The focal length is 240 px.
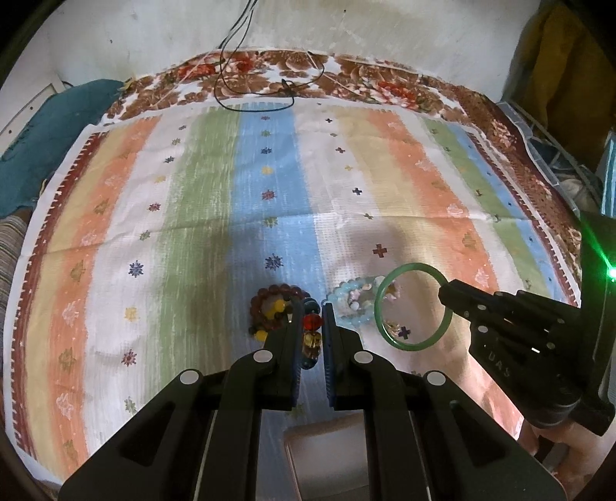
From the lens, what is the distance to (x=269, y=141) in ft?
1.372

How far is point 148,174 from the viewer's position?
1.120 feet

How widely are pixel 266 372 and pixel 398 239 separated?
30.3 centimetres

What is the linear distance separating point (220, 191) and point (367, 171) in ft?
0.844

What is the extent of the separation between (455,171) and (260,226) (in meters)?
0.472

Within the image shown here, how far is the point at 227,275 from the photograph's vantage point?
0.274 m

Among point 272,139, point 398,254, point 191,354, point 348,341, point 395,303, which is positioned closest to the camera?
point 348,341

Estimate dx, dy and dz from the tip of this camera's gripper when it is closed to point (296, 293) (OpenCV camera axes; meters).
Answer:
(-0.018, 0.010, 0.141)

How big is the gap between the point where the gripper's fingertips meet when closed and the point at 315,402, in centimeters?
14.5

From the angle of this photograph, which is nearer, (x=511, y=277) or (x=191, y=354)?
(x=191, y=354)

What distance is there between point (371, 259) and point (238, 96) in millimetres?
560

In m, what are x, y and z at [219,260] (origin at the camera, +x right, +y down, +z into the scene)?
(-0.117, 0.007, 0.281)

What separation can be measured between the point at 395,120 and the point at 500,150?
1.733 feet

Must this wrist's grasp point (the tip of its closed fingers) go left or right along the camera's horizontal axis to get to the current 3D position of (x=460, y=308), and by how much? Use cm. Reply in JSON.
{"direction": "right", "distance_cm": 11.3}

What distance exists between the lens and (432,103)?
640 millimetres

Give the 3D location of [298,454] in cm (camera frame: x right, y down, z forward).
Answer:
(-1.3, 19.4, 16.9)

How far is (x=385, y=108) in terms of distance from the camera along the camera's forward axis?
0.578m

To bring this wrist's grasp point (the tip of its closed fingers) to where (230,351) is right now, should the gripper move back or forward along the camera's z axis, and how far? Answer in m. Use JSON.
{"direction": "forward", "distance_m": 0.095}

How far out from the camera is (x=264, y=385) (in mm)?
65

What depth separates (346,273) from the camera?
295mm

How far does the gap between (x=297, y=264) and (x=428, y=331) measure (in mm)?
189

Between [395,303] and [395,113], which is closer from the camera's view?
[395,303]

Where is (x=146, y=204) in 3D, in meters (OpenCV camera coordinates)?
(-0.268, -0.081, 0.308)

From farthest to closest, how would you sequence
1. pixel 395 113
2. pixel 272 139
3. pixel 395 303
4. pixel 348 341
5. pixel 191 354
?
1. pixel 395 113
2. pixel 272 139
3. pixel 395 303
4. pixel 191 354
5. pixel 348 341

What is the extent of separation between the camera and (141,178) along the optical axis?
0.335 metres

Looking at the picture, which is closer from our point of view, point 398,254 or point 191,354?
point 191,354

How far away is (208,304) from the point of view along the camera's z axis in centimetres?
25.0
